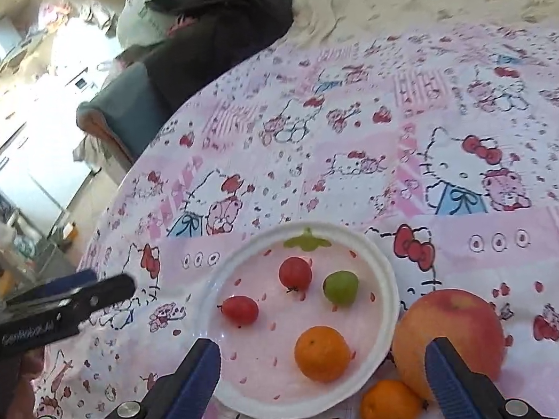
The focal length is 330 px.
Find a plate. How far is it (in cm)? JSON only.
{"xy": [262, 382], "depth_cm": 27.4}
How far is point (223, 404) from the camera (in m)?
0.245
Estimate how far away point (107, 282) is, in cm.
18.6
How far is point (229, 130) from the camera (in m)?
0.514
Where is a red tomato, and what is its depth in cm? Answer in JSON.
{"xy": [295, 274], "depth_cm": 31.0}
